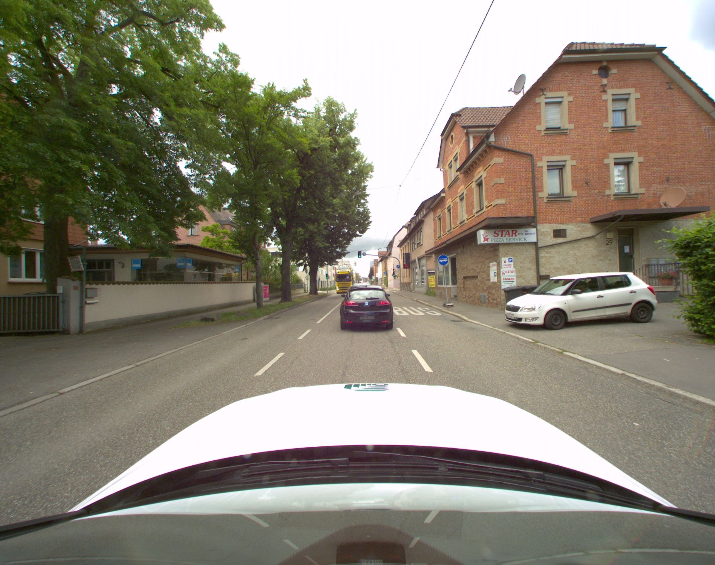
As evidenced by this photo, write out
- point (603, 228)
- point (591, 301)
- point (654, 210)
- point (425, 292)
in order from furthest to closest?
point (425, 292), point (603, 228), point (654, 210), point (591, 301)

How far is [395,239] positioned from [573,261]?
46.2 metres

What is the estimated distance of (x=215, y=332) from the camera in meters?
9.56

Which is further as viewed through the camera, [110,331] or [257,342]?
[110,331]

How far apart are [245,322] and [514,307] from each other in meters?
10.4

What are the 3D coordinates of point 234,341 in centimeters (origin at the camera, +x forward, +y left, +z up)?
(790, 356, -169)

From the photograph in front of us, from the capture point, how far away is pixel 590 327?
7.24 metres

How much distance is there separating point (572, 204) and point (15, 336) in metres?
21.8

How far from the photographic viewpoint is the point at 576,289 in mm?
8325

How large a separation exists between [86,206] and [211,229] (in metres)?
21.7

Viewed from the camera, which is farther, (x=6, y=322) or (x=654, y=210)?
(x=654, y=210)

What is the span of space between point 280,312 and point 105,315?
7.26 metres

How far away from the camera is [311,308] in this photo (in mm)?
17888

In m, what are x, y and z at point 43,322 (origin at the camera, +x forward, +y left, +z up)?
(9.13, 10.36, -1.31)

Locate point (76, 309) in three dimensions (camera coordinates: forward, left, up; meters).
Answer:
(9.37, 9.54, -0.89)

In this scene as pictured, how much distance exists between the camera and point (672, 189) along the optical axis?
11.3 m

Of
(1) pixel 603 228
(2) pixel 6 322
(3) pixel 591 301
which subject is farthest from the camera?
(1) pixel 603 228

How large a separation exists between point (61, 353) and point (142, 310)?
19.4 ft

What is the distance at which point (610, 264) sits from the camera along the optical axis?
11.8m

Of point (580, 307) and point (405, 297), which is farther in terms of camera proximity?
point (405, 297)

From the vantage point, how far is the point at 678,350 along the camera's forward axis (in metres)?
4.88

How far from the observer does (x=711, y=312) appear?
16.9 feet

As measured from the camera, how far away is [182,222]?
591 inches
